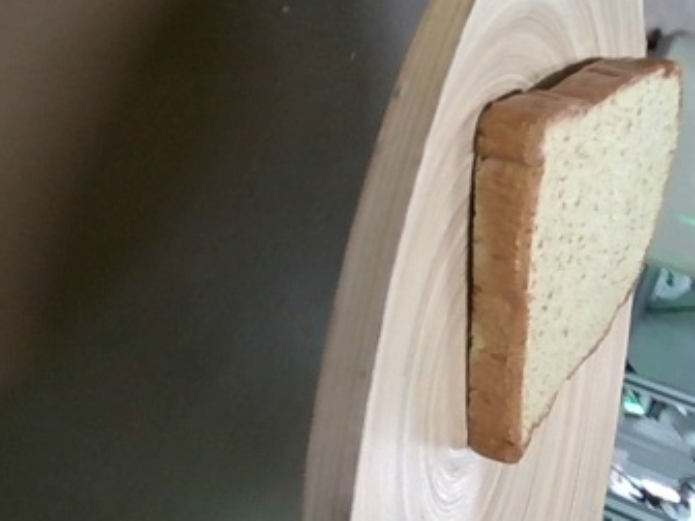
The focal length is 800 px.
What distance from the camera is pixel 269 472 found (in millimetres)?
309

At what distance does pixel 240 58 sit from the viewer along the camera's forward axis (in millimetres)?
213

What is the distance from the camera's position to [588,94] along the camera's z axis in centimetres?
20.4

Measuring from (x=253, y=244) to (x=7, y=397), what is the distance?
0.092 m

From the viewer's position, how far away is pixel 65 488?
201 mm

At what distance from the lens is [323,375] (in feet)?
0.379

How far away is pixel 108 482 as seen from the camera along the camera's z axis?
0.217 metres

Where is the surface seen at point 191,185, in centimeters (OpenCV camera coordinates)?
(-4.0, -1.9, 21.0)

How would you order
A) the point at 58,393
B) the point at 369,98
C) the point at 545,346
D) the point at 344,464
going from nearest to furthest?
the point at 344,464 → the point at 58,393 → the point at 545,346 → the point at 369,98

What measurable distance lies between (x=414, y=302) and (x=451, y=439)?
60 millimetres

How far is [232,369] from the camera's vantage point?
0.259m

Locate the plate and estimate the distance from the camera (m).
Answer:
[425,366], 0.189 m

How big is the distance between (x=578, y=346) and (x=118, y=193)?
0.143 m

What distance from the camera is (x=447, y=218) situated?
18.2cm

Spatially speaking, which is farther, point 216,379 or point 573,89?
point 216,379

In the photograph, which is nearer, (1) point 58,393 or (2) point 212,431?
(1) point 58,393

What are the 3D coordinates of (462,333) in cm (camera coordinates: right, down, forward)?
(3.0, 2.0, 21.0)

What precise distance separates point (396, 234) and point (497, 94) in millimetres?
95

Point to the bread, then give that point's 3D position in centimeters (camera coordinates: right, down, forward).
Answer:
(555,244), at (5.3, -0.4, 20.5)
